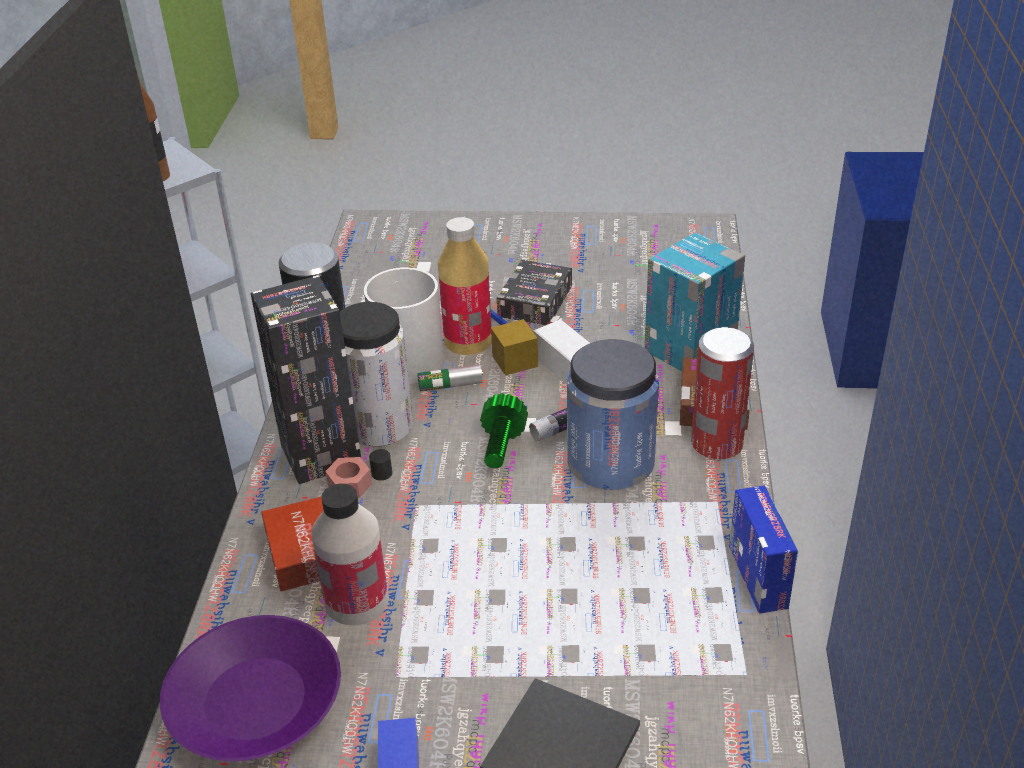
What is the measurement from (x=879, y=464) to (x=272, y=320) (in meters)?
1.02

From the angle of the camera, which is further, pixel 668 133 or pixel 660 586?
pixel 668 133

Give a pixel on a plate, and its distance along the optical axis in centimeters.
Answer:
(250, 688), 101.2 centimeters

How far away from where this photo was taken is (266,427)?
1.29 meters

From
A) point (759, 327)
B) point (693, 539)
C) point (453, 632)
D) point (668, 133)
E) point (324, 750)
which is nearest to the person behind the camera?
point (324, 750)

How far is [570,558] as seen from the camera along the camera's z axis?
1123 mm

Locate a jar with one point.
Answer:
(377, 372)

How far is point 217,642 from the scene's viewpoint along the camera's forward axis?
103.6 centimetres

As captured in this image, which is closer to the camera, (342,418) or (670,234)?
(342,418)

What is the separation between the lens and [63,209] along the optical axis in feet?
4.47

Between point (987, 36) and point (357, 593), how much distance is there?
2.912 feet

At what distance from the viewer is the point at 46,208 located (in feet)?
4.34

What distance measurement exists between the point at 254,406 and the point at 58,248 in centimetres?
142.0

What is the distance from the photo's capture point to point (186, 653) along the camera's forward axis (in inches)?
40.21

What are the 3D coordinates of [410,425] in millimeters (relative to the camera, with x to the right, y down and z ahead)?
(-107, 44, 1266)

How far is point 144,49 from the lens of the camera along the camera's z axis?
3294 mm

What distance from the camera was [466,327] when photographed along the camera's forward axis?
53.38 inches

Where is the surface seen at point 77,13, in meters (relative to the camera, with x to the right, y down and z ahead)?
(-0.503, -0.429, 1.388)

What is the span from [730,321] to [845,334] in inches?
55.18
